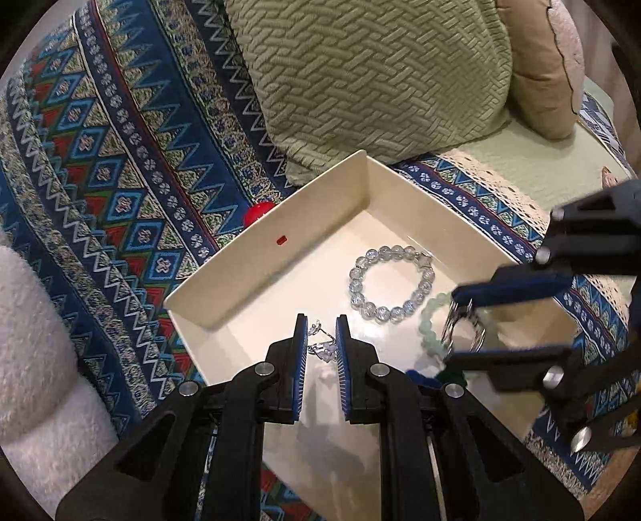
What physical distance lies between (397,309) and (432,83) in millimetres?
207

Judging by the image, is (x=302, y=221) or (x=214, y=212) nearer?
(x=302, y=221)

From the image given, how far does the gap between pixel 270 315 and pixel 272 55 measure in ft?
0.676

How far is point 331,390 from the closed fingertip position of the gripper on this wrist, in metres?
0.047

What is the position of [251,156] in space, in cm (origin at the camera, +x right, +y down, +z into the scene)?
(-6.3, -9.7, 20.8)

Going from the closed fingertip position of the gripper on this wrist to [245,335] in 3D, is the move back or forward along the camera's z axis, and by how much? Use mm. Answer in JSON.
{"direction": "forward", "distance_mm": 33}

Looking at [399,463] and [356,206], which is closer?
[399,463]

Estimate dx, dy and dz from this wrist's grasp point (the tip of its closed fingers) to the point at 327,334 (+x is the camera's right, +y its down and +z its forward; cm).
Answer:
(0.6, 1.1, 2.0)

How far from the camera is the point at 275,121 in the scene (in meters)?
0.193

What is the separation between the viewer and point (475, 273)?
0.465ft

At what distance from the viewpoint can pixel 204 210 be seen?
0.196 meters

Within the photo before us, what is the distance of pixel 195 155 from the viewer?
180mm

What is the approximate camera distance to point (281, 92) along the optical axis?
17.3 centimetres

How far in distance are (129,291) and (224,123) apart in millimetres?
168

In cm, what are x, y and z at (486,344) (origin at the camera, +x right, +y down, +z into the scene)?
(10.4, 5.2, 12.3)

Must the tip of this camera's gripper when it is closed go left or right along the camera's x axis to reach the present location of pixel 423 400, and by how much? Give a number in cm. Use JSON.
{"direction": "right", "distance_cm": 3.5}

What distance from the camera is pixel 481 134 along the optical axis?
234 millimetres

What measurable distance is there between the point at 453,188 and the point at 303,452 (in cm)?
23.8

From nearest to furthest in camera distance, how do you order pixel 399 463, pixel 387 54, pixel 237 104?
pixel 399 463 → pixel 387 54 → pixel 237 104

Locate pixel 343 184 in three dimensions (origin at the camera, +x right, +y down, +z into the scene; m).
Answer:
(0.017, -0.053, 0.165)

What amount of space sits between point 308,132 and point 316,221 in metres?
0.094

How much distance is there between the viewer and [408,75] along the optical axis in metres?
0.161

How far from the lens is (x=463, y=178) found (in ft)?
0.653

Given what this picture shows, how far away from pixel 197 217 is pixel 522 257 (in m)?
0.275

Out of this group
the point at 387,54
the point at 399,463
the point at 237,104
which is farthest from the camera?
the point at 237,104

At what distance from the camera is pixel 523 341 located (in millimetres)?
119
